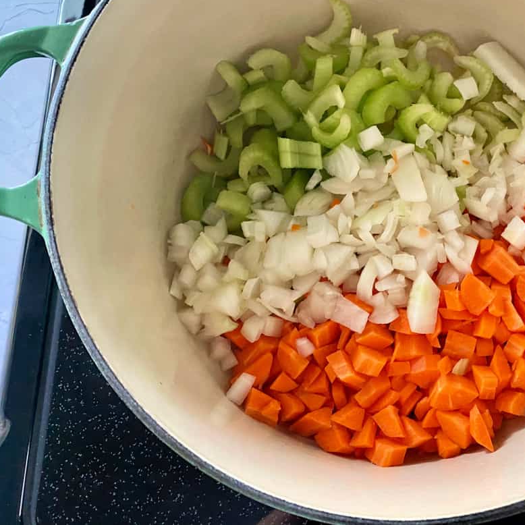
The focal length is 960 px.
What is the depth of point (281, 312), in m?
0.439
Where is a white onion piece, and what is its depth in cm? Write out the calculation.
Pixel: (422, 304)
Edges: (421, 332), (425, 271)
Size in pixels = sqrt((425 - 421)^2 + (332 - 271)^2) = 61 px
True size ≈ 2.7 cm
Depth = focal length * true size / size in pixels = 960 * 2.7 / 61 = 42.5 cm
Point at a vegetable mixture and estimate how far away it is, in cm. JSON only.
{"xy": [392, 242], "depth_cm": 44.6}
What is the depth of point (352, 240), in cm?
44.2
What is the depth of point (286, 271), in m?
0.439
